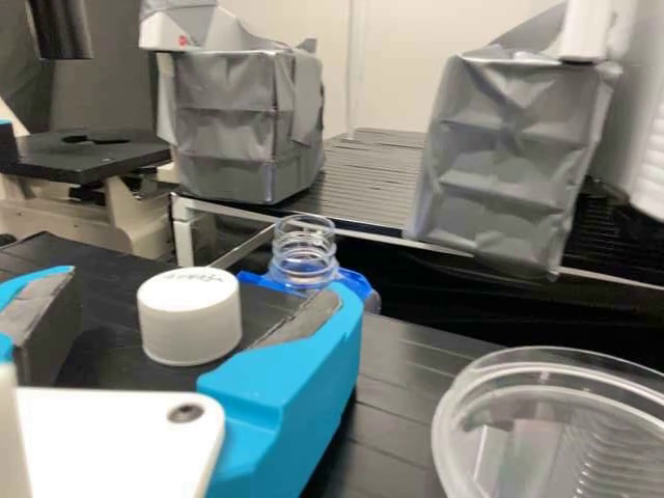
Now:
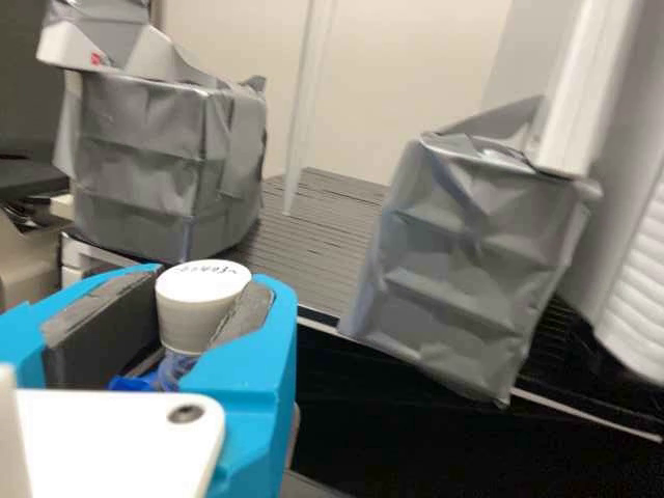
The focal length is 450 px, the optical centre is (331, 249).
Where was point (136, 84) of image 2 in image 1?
[216, 56]
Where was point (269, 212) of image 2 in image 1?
[331, 164]
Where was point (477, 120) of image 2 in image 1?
[510, 34]
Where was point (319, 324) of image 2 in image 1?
[387, 237]
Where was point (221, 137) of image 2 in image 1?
[288, 91]
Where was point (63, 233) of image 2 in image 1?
[172, 193]
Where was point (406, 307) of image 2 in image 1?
[460, 204]
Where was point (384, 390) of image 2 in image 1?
[453, 313]
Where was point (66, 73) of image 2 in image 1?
[160, 57]
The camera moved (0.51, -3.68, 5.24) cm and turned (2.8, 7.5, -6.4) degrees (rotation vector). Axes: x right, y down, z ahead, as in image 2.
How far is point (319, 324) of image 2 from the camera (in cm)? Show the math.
Same point in image 1: (387, 237)
Lens distortion: small
Corrected for the turn = (387, 237) rotated by (-2.8, -7.5, 6.4) degrees = (328, 262)
Parallax in y = 262 − 324 = -62 px
Pixels from centre = 262 − 249 = 13 px
Depth = (focal length × move down − pixels from centre × move ahead) ÷ parallax = (450 × (-3.68) − 13 × 5.24) ÷ (-62) = (-1656 − 68.12) ÷ (-62) = -1724.12 ÷ (-62) = 27.8 cm
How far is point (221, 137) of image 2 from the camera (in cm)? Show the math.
Same point in image 1: (288, 91)
Lens distortion: small
Corrected for the turn = (288, 91) rotated by (-2.8, -7.5, 6.4) degrees = (246, 106)
Parallax in y = 106 − 137 = -31 px
Pixels from centre = 106 − 249 = -143 px
Depth = (focal length × move down − pixels from centre × move ahead) ÷ parallax = (450 × (-3.68) − (-143) × 5.24) ÷ (-31) = (-1656 − (-749.32)) ÷ (-31) = -906.68 ÷ (-31) = 29.2 cm
